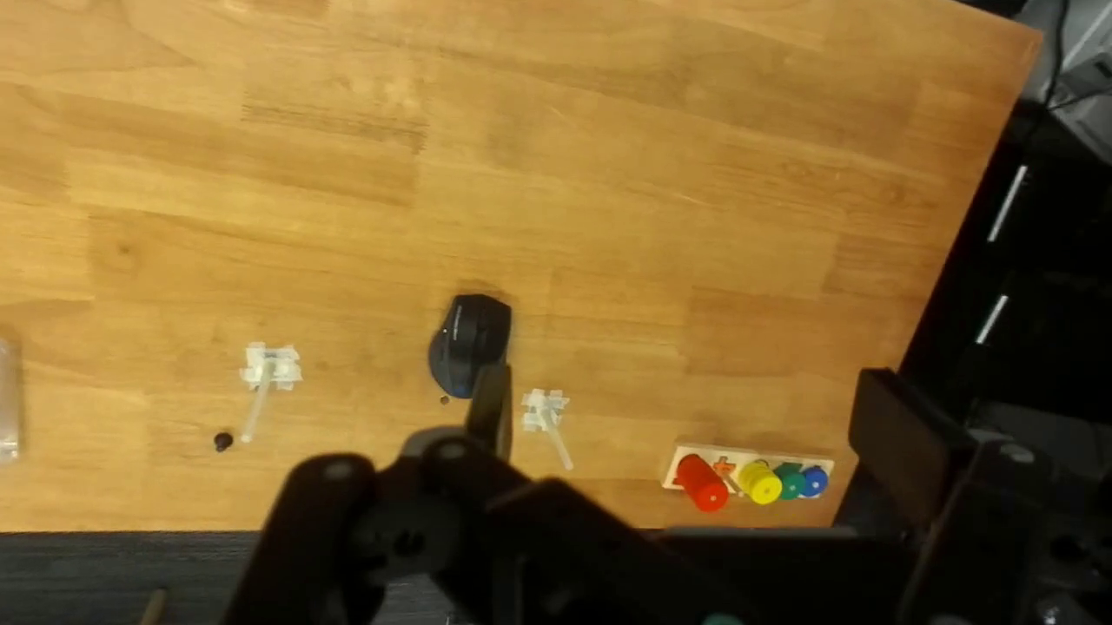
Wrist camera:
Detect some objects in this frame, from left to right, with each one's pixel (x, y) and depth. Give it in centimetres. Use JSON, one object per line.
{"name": "clear plastic container", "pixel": [10, 399], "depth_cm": 50.4}
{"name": "black computer mouse", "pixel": [474, 332], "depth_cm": 56.3}
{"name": "black drawer cabinet", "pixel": [1018, 312], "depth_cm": 84.3}

